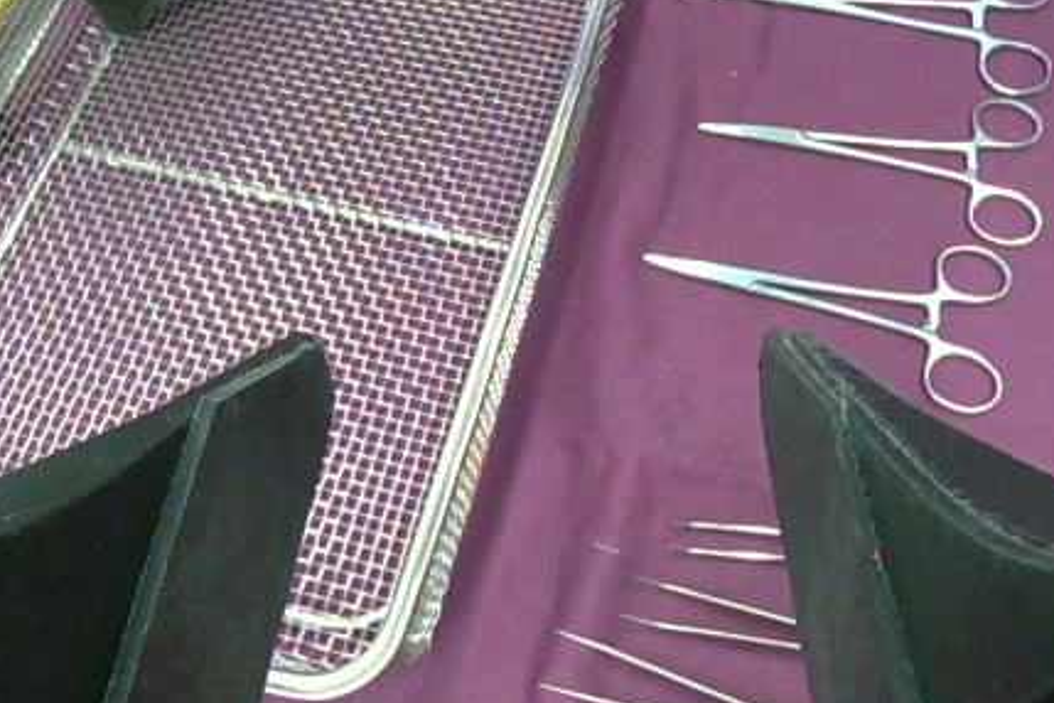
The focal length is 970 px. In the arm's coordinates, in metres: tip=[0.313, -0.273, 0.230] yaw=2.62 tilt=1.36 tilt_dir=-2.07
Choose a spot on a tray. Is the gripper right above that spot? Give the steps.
Tray: pixel (79, 219)
Going straight down, the gripper lands at: (609, 564)
Error right in the picture ≈ -0.220 m
Error up in the picture ≈ 0.139 m
Picture right, in the arm's axes = (cos(yaw), sin(yaw)) = (cos(2.62), sin(2.62)) = (-0.867, 0.498)
Picture up, in the arm's axes = (-sin(yaw), cos(yaw)) = (-0.498, -0.867)
Move = error right * picture right + error up * picture up = -0.220 * (-0.867, 0.498) + 0.139 * (-0.498, -0.867) = (0.122, -0.230) m
New position = tip + move = (0.313, -0.273) + (0.122, -0.230) = (0.435, -0.503) m
Length of the move = sqrt(0.122^2 + (-0.230)^2) = 0.260 m
Lined up (within 0.02 m)? 0.260 >= 0.02, so no
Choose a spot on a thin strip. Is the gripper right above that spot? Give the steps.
Thin strip: pixel (571, 637)
Going straight down, the gripper lands at: (609, 564)
Error right in the picture ≈ -0.013 m
Error up in the picture ≈ -0.024 m
Picture right, in the arm's axes = (cos(yaw), sin(yaw)) = (cos(2.62), sin(2.62)) = (-0.867, 0.498)
Picture up, in the arm's axes = (-sin(yaw), cos(yaw)) = (-0.498, -0.867)
Move = error right * picture right + error up * picture up = -0.013 * (-0.867, 0.498) + (-0.024) * (-0.498, -0.867) = (0.023, 0.014) m
New position = tip + move = (0.313, -0.273) + (0.023, 0.014) = (0.336, -0.259) m
Length of the move = sqrt(0.023^2 + 0.014^2) = 0.027 m
Lined up (within 0.02 m)? 0.027 >= 0.02, so no
